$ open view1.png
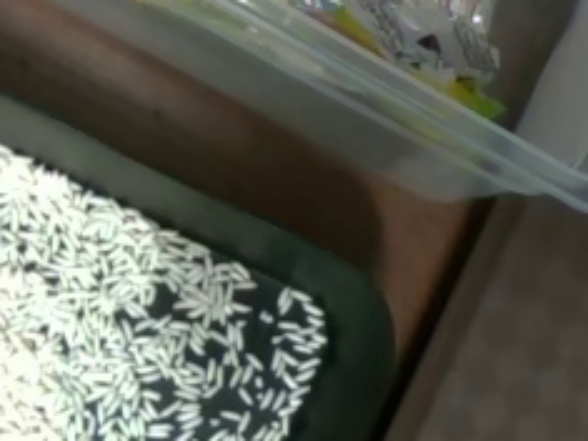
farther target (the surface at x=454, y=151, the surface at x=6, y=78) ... the surface at x=6, y=78
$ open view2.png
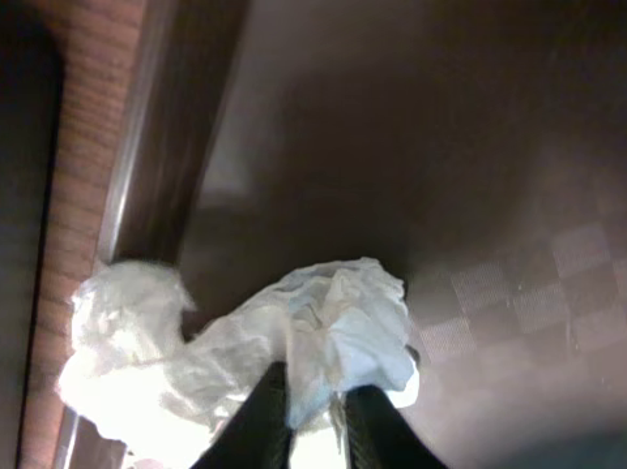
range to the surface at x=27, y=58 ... 8 cm
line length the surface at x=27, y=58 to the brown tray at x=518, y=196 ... 11 cm
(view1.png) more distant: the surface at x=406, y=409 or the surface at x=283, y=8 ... the surface at x=406, y=409
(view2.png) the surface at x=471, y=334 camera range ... 11 cm
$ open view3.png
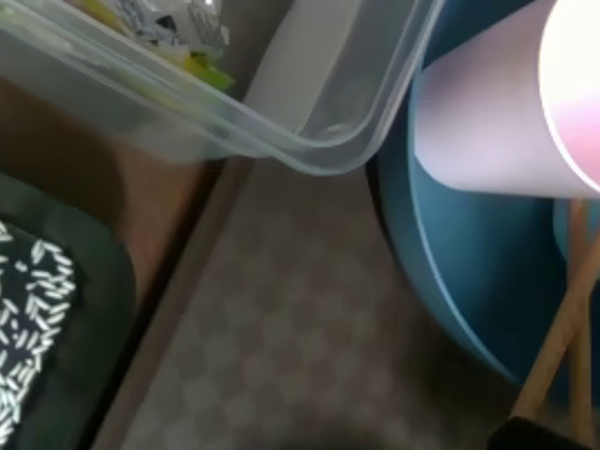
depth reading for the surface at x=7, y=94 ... 24 cm
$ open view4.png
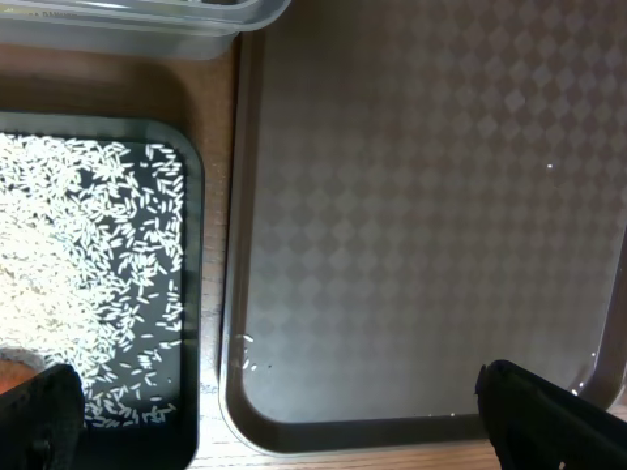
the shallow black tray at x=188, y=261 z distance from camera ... 24 cm
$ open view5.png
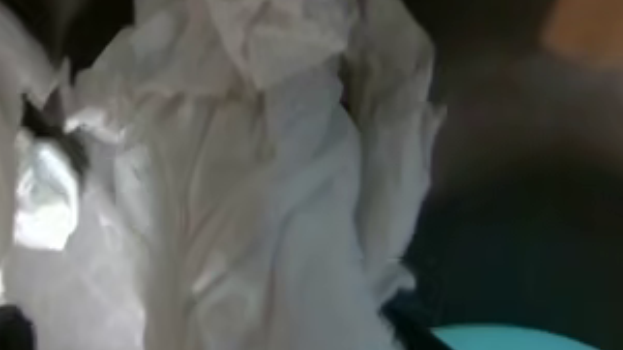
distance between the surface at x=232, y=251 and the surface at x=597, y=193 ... 9 cm
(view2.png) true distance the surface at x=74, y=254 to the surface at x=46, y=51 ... 5 cm
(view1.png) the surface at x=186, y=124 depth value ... 26 cm
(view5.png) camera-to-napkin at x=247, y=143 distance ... 8 cm
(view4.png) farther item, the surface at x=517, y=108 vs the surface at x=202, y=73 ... the surface at x=517, y=108
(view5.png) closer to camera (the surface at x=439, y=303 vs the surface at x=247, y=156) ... the surface at x=247, y=156
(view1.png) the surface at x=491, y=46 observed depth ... 27 cm
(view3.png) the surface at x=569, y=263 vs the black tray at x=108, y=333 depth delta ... 5 cm
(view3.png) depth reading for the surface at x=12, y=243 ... 24 cm
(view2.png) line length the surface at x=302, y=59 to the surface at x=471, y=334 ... 8 cm
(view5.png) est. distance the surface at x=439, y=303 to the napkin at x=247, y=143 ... 8 cm
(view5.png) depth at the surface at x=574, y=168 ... 13 cm
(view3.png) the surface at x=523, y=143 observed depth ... 25 cm
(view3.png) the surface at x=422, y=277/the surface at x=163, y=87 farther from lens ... the surface at x=422, y=277
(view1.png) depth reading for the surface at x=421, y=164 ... 24 cm
